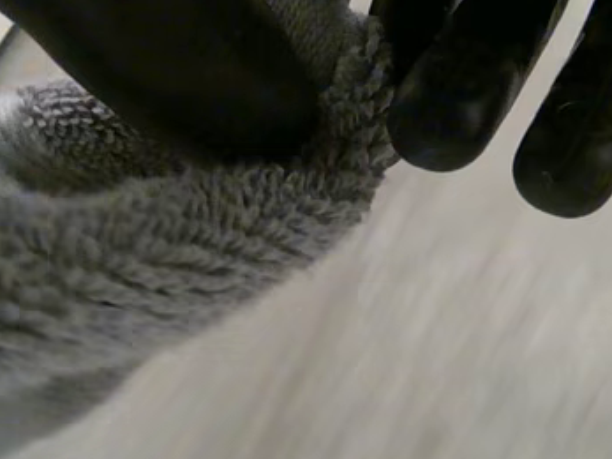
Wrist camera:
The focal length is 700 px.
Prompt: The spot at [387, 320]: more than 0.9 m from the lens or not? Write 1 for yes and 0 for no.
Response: 0

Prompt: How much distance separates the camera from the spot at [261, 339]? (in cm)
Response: 63.1 cm

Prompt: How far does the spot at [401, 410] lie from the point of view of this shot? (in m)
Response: 0.560 m

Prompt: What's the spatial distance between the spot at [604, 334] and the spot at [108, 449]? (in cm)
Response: 44.1 cm

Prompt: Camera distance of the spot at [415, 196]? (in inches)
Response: 24.9 in

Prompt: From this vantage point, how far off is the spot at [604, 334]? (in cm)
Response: 52.6 cm

